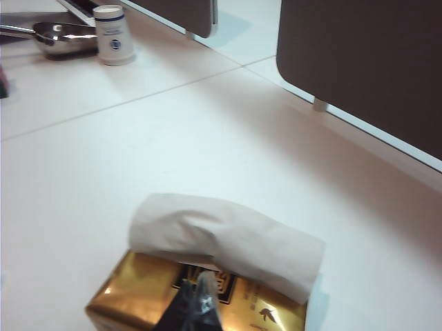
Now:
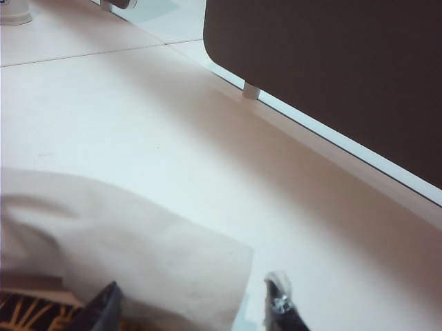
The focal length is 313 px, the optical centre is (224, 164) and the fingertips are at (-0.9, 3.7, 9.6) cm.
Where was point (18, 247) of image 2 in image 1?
[191, 239]
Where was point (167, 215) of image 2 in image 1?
[271, 221]
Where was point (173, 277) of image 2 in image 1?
[278, 256]
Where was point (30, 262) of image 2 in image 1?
[198, 247]
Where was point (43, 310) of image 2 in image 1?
[203, 274]
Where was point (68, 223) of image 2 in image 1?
[218, 225]
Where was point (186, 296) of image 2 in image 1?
[285, 267]
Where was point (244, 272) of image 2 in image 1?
[319, 255]
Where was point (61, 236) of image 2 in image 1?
[216, 233]
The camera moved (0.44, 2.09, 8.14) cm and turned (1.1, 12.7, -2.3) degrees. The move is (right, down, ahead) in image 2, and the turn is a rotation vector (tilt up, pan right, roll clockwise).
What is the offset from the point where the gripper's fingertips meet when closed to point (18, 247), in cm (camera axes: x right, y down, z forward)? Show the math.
Same point in image 1: (191, 239)
Lens distortion: small
Corrected for the turn = (191, 239) rotated by (-1.1, -12.7, 2.3) degrees = (114, 247)
Shift in x = 114 - 18 = 96 px
Pixels from centre = 114 - 224 = -110 px
Depth = (focal length * move right - pixels from centre * move ahead) / shift = (313 * 0.44 - (-110) * 8.14) / 96 = (137.72 - (-895.4)) / 96 = 1033.12 / 96 = 10.8 cm
Right of the camera = (x - centre x) * depth / focal length = (18 - 224) * 10.8 / 313 = -7.1 cm
Down from the camera = (y - centre y) * depth / focal length = (247 - 164) * 10.8 / 313 = 2.9 cm
Offset = (right, down, depth) - fingertips = (-7.1, 2.9, 10.8) - (-0.9, 3.7, 9.6) = (-6.2, -0.8, 1.2) cm
Is that point where the fingertips would close? no
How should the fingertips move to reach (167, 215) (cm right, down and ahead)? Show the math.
Same point in image 1: (271, 221)
Lens distortion: small
Corrected for the turn = (271, 221) rotated by (-1.1, -12.7, 2.3) degrees = (199, 227)
Shift in x = 199 - 167 = 32 px
Pixels from centre = 199 - 224 = -25 px
Depth = (focal length * move right - pixels from centre * move ahead) / shift = (313 * 0.44 - (-25) * 8.14) / 32 = (137.72 - (-203.5)) / 32 = 341.22 / 32 = 10.7 cm
Right of the camera = (x - centre x) * depth / focal length = (167 - 224) * 10.7 / 313 = -1.9 cm
Down from the camera = (y - centre y) * depth / focal length = (215 - 164) * 10.7 / 313 = 1.7 cm
Offset = (right, down, depth) - fingertips = (-1.9, 1.7, 10.7) - (-0.9, 3.7, 9.6) = (-1.0, -2.0, 1.1) cm
Is that point where the fingertips would close? no
